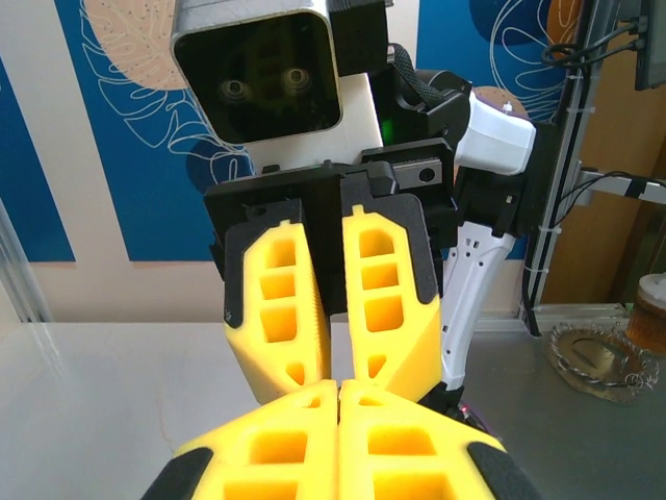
Q1. Depth of point column 163, row 81 from the viewer? Measure in centimetres. Number only.
A1. 65.1

Q2. Please estimate how far point column 315, row 334 lies from point column 526, row 302. Measure in centimetres. Number only.
A2. 78.0

Q3. From where this photo was taken, how far away is point column 409, row 140? Measure in centimetres. Number only.
A3. 24.7

